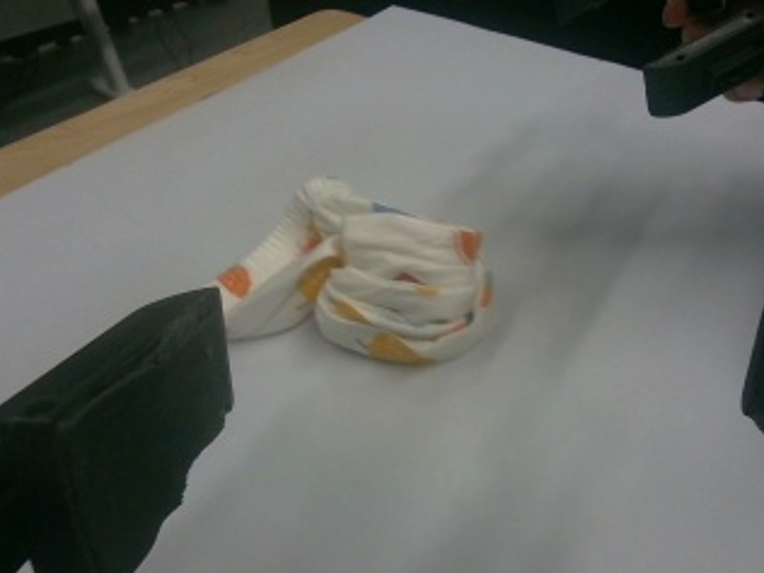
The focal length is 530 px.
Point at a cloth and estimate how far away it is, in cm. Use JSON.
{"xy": [356, 262], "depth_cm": 24.5}
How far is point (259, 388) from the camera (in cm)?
24.5
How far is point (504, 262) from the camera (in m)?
0.317
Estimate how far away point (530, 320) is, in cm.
28.5
